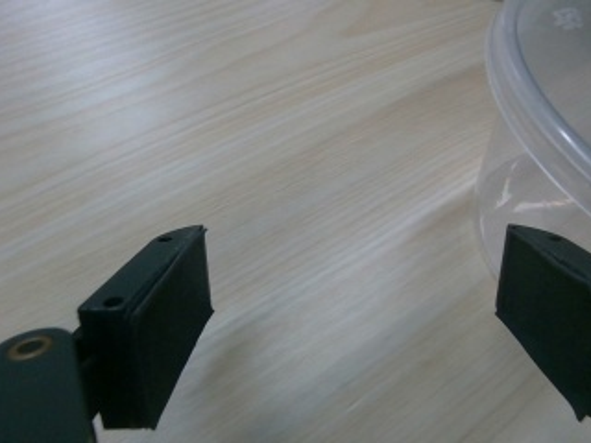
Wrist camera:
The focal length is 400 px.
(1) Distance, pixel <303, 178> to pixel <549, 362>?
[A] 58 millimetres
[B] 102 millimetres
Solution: [B]
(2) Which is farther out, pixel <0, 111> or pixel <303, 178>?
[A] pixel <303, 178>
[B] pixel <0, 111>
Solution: [B]
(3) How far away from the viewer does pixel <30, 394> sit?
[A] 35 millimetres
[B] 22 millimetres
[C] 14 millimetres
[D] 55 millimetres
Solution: [D]
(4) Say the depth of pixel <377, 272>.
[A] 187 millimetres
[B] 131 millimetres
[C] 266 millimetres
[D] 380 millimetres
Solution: [B]
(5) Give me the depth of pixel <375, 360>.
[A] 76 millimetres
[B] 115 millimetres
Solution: [B]
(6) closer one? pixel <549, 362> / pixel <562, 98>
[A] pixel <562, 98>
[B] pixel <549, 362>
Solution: [B]
